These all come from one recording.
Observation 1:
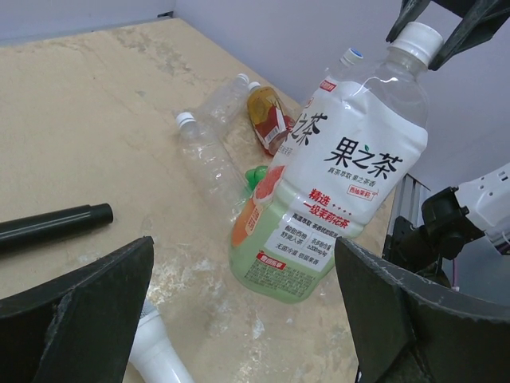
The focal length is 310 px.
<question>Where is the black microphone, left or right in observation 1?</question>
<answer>left</answer>
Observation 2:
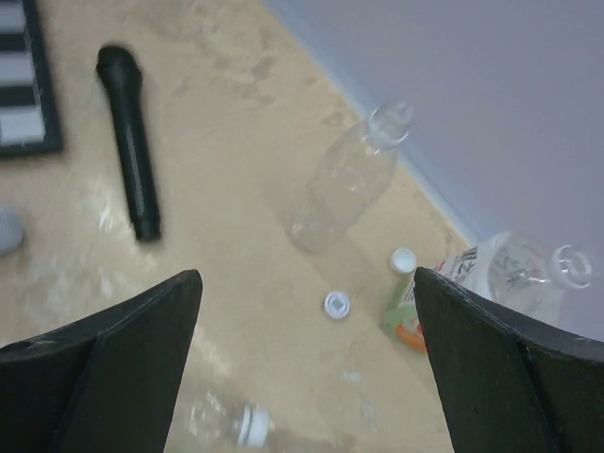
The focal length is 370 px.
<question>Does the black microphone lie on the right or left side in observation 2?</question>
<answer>left</answer>
